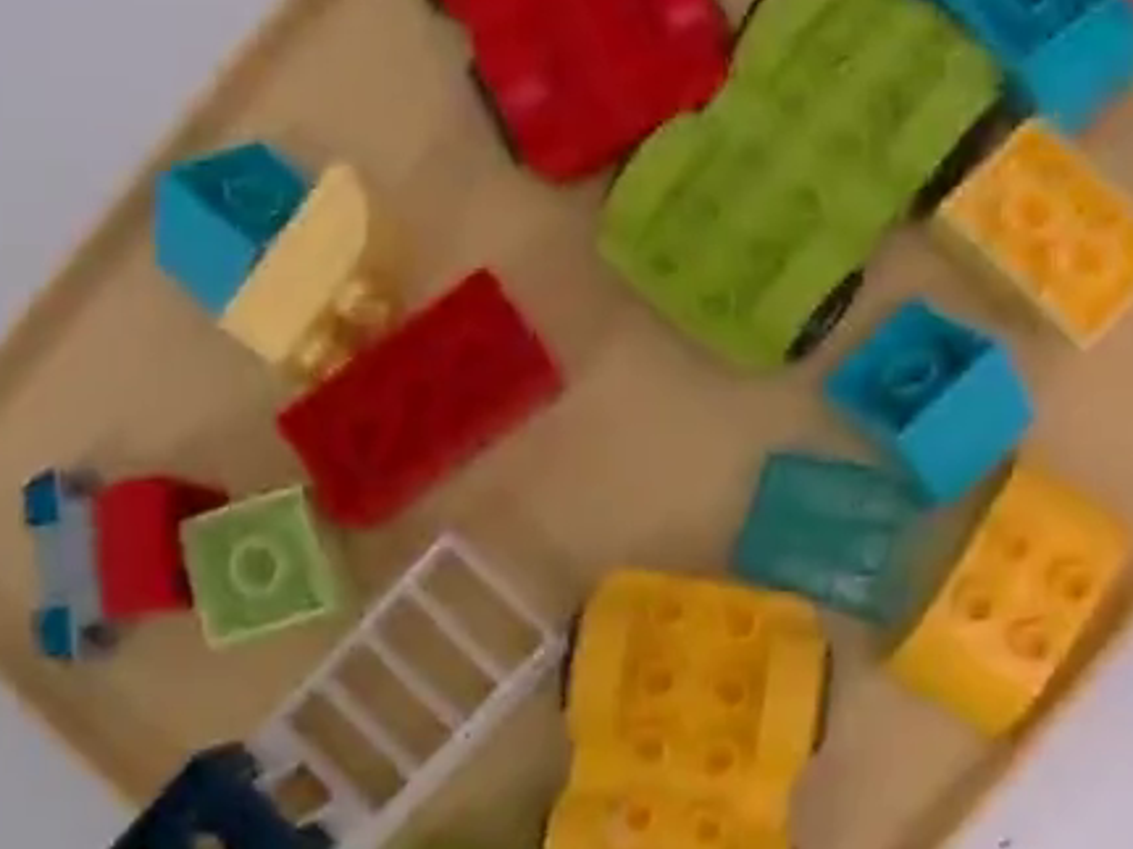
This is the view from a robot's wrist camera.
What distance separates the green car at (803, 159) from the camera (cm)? From the viewpoint of this photo, the green car at (803, 159) is 24.6 cm away.
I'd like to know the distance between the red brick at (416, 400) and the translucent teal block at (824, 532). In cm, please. As the crow flies, the red brick at (416, 400) to the translucent teal block is 10.5 cm.
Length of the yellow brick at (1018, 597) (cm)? Measured end to end, the yellow brick at (1018, 597) is approximately 6.1 cm.
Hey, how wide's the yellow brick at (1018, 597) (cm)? The true width of the yellow brick at (1018, 597) is 3.3 cm.
